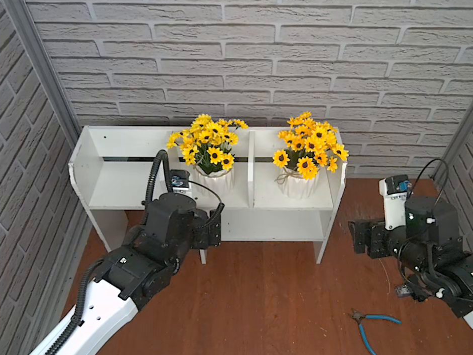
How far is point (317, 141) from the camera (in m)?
0.708
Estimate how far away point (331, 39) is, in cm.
92.2
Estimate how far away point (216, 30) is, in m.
0.907
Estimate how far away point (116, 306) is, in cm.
46.3
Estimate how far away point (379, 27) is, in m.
0.896
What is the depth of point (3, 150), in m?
0.814
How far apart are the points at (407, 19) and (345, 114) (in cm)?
29.0
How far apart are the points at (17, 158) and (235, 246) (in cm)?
59.6
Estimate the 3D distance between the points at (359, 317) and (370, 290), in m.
0.089
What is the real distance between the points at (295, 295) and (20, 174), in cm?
75.2
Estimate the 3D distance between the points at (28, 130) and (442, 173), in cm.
125.6
